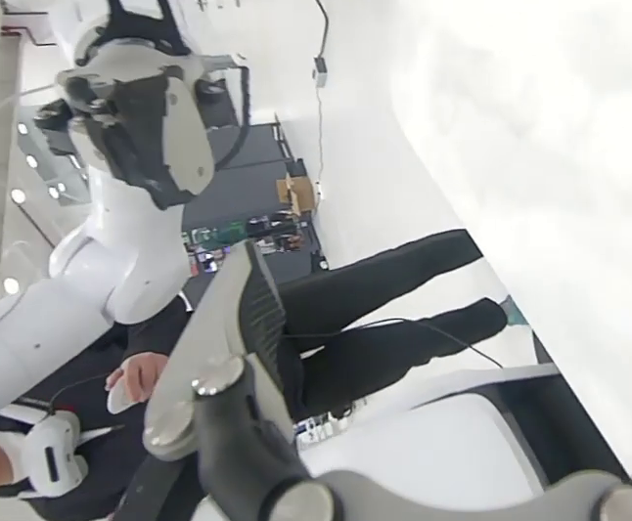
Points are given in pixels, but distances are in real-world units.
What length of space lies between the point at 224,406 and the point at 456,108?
38.2 cm

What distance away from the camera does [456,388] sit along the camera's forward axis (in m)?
0.495

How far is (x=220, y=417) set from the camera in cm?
8.7

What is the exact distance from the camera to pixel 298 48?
144.23 inches

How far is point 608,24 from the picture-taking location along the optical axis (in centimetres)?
20.1

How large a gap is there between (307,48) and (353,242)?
1588mm

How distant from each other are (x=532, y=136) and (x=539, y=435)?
32.4cm

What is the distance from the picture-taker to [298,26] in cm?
348.8

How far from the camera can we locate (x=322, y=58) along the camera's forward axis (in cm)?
317.4

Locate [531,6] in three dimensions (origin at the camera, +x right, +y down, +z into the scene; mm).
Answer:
(144, -177, 257)

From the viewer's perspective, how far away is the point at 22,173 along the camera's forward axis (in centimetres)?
665.7

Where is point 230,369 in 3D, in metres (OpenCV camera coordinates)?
(-0.014, 0.020, 0.094)

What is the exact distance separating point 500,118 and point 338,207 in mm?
3696

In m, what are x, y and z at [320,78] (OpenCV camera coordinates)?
(0.042, -1.369, 3.332)

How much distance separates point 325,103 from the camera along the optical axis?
3.428 meters

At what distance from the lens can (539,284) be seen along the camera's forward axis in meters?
0.342

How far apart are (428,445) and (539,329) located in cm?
15.2

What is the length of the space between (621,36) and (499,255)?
23.6 centimetres
